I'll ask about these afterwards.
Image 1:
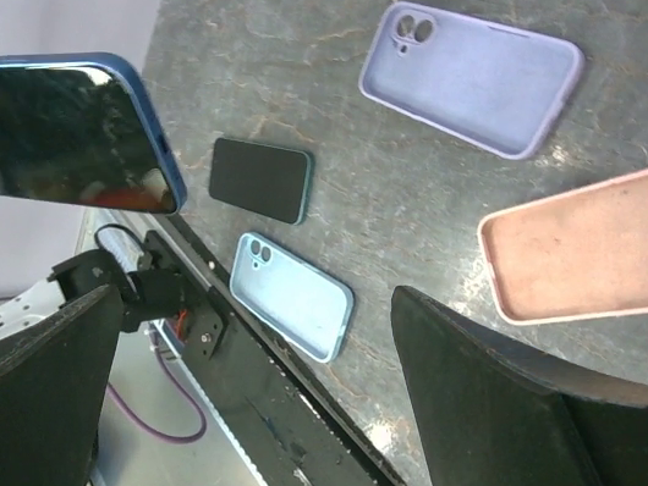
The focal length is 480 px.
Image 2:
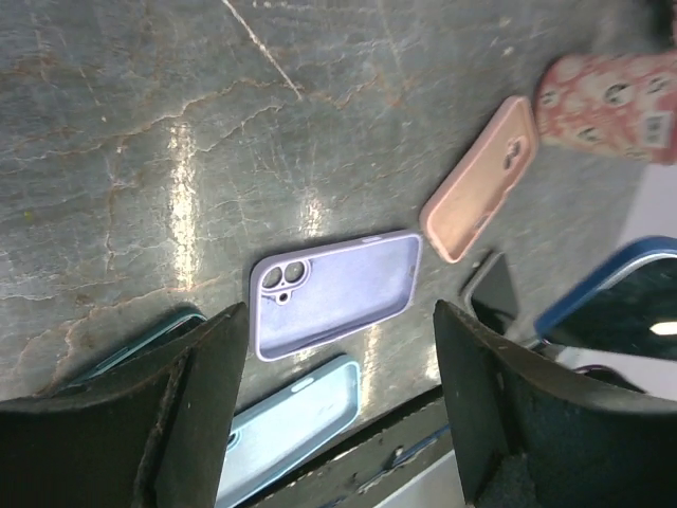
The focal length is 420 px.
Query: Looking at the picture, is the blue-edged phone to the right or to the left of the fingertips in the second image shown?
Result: right
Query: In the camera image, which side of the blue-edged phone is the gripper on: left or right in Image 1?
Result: right
